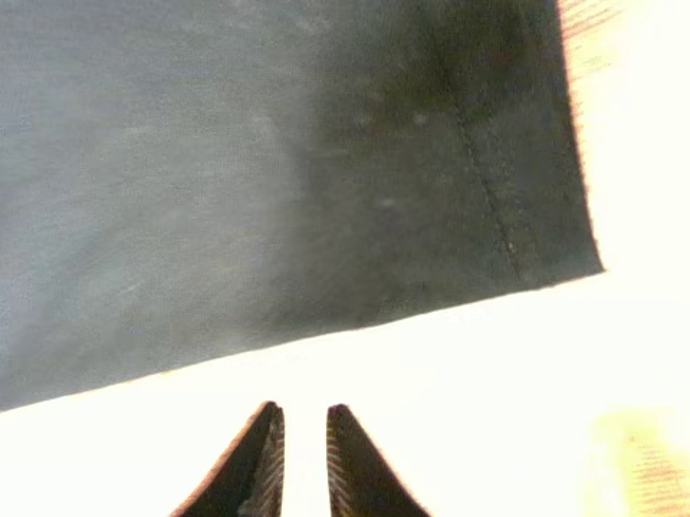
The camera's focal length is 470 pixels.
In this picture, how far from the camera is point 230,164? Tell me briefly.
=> I'd say 132 millimeters.
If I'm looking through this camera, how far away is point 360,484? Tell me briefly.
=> Approximately 61 millimeters.
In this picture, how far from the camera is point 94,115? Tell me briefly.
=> It's roughly 128 millimeters from the lens.
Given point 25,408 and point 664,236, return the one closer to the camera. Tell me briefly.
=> Point 664,236 is closer to the camera.
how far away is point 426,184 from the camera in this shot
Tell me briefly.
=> 129 millimeters from the camera.
